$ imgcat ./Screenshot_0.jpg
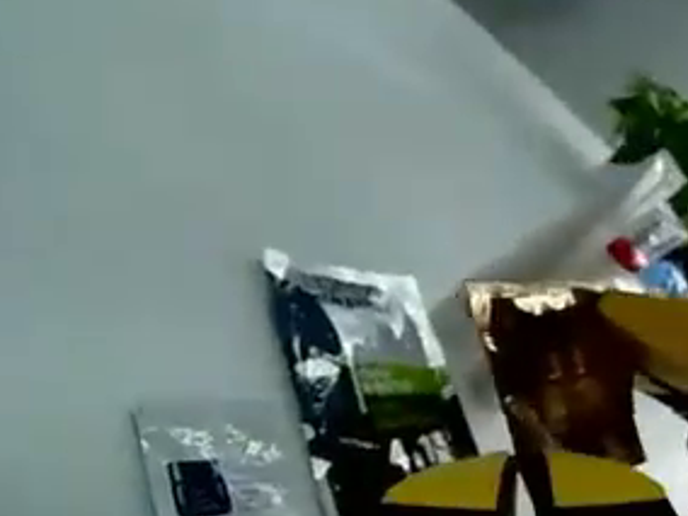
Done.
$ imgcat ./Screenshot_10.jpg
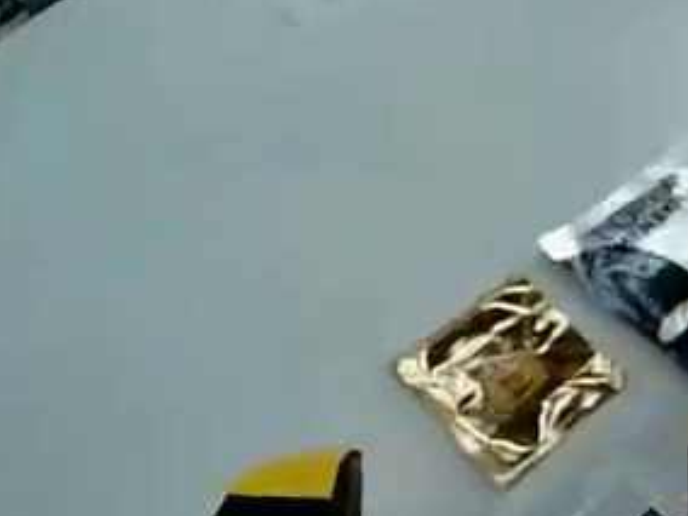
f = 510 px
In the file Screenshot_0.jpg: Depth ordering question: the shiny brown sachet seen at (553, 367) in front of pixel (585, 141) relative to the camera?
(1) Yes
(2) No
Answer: 1
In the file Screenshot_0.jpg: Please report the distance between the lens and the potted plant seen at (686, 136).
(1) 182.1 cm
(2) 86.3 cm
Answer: 2
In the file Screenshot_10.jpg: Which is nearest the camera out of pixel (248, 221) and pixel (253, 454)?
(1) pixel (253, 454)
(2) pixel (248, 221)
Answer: 1
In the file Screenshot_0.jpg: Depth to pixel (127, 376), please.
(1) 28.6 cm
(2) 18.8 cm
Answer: 2
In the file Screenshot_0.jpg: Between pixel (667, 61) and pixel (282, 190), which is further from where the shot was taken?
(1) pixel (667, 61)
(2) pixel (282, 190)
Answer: 1
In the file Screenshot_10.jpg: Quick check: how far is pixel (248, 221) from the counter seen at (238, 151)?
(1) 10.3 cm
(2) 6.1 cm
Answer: 2
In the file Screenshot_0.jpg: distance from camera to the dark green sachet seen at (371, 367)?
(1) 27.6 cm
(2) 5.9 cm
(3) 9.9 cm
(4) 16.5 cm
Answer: 1
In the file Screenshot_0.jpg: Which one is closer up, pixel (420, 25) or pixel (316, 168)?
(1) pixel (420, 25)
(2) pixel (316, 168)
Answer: 2
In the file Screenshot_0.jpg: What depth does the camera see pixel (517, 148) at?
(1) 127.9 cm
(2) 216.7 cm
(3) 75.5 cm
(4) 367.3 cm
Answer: 3
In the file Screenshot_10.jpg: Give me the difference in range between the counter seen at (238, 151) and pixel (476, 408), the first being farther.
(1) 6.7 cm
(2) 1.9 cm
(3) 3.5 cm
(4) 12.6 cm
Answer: 4
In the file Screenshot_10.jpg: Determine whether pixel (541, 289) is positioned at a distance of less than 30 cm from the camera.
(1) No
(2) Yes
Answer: 2
